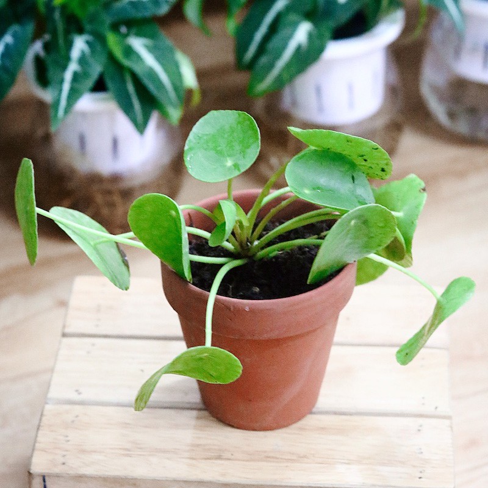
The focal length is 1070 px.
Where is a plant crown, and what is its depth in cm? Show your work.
Position in the image: (242, 235)
Opposite edges: (22, 231), (418, 216)
Size in pixels = sqrt((418 - 22)^2 + (231 - 216)^2) = 396 px
True size ≈ 15.9 cm
Distance = focal length * true size / size in pixels = 1070 * 15.9 / 396 = 43.0 cm
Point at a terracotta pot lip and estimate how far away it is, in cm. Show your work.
Position in the image: (267, 301)
Opposite edges: (161, 264), (351, 271)
Size in pixels = sqrt((351 - 161)^2 + (271 - 264)^2) = 190 px
True size ≈ 7.7 cm
Distance = focal length * true size / size in pixels = 1070 * 7.7 / 190 = 43.4 cm
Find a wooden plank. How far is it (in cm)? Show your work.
Position in the image: (337, 392)
Opposite edges: (57, 371), (447, 386)
Size in pixels = sqrt((447 - 57)^2 + (386 - 371)^2) = 390 px
True size ≈ 18.9 cm
Distance = focal length * true size / size in pixels = 1070 * 18.9 / 390 = 51.9 cm
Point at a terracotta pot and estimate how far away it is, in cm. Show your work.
Position in the image: (264, 338)
Opposite edges: (224, 196), (284, 426)
Size in pixels = sqrt((284 - 224)^2 + (426 - 196)^2) = 238 px
True size ≈ 10.1 cm
Distance = focal length * true size / size in pixels = 1070 * 10.1 / 238 = 45.4 cm
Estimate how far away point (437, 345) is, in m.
0.537
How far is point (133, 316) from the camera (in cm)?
55.3
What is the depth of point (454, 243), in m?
0.746
